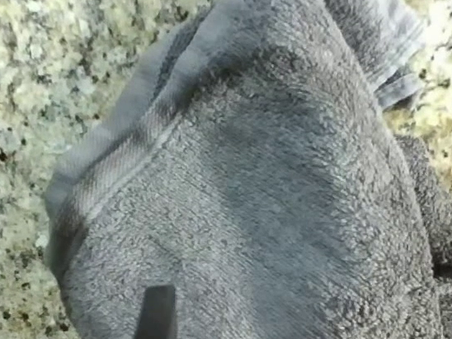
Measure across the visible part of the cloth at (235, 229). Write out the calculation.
Actual span ≈ 19.9 cm
Endpoints: (58, 280), (435, 174)
Span in pixels = √((435 − 58)² + (280 − 174)²) = 392 px
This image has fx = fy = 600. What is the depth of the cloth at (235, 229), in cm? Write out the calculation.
Distance = focal length × actual span ÷ span in pixels = 600 × 19.9 ÷ 392 = 30.5 cm
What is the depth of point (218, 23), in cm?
28.4
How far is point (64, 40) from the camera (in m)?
0.33
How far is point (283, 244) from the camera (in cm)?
27.3
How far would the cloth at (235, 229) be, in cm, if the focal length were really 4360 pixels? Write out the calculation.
Distance = focal length × actual span ÷ span in pixels = 4360 × 19.9 ÷ 392 = 221.3 cm
